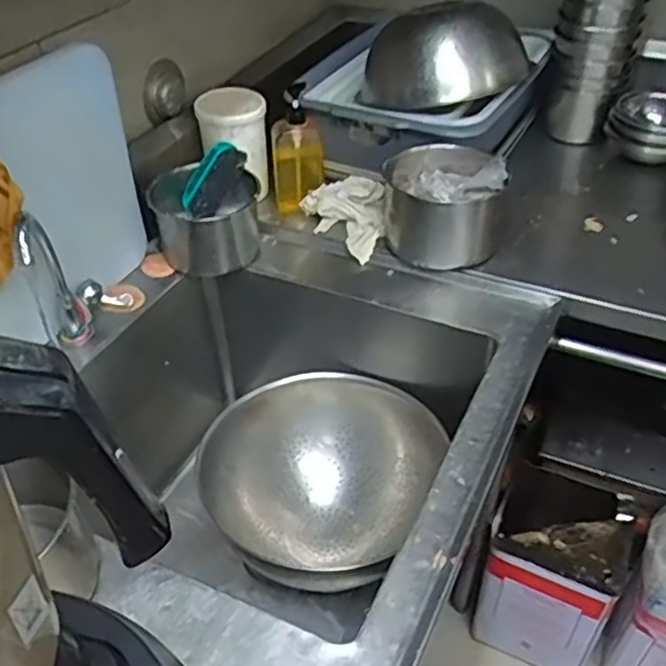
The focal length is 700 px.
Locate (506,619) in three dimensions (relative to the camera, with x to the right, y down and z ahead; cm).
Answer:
(35.4, 58.7, 141.2)

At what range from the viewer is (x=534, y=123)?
4.733 feet

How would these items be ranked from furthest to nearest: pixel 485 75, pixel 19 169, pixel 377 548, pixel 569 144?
1. pixel 569 144
2. pixel 485 75
3. pixel 377 548
4. pixel 19 169

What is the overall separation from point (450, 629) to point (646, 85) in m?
1.18

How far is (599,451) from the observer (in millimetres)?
1502

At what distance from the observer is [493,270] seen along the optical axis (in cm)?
109.3

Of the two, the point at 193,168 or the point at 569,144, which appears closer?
the point at 193,168

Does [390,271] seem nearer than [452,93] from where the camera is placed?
Yes

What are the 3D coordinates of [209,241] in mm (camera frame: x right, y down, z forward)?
(-192, -142, 1103)

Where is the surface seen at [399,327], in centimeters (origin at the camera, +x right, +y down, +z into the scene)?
(10.3, -0.8, 109.5)

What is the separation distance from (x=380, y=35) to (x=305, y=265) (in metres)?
0.43

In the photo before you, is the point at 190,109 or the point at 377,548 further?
the point at 190,109

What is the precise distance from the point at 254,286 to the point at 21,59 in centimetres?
45.8

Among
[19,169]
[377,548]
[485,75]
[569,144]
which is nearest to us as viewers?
[19,169]

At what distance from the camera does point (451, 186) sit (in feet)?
3.62

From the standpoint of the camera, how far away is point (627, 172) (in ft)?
4.45

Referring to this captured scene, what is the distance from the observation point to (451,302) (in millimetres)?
1074

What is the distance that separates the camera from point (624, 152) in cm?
135.2

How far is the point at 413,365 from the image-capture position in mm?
1154

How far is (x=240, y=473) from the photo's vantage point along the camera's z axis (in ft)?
3.59

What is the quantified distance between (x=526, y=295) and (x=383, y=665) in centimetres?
60.8

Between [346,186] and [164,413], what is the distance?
50.2cm

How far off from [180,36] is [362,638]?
1.00 metres
